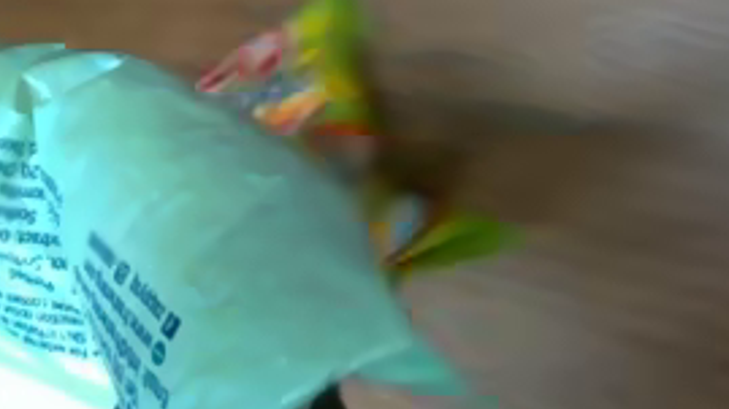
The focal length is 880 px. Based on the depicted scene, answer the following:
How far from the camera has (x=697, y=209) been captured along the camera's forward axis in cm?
28.2

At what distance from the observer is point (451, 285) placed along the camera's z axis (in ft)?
1.015

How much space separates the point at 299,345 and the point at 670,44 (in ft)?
0.774

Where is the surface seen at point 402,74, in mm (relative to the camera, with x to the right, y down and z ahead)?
(12, -46, 308)

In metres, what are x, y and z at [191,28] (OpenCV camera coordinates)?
(-0.068, -0.069, 0.335)

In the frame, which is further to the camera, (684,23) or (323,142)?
(323,142)

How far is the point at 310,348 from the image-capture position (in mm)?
74

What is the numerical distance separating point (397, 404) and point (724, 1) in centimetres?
16.8

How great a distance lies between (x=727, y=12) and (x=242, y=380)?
0.245m

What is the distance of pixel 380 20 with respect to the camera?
0.309 meters

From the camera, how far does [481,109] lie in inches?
11.84

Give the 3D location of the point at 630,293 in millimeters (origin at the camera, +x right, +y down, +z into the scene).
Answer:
(80, 26, 291)

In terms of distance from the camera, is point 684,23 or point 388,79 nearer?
point 684,23

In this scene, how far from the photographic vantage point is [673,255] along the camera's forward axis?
286 mm

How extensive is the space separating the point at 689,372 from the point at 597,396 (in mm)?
28

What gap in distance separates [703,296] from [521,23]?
99 millimetres

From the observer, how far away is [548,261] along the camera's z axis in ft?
0.978

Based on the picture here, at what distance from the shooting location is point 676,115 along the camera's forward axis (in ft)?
0.923

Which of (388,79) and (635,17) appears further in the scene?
(388,79)

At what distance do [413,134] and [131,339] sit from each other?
0.786 ft

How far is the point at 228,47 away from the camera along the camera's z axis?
1.082 feet
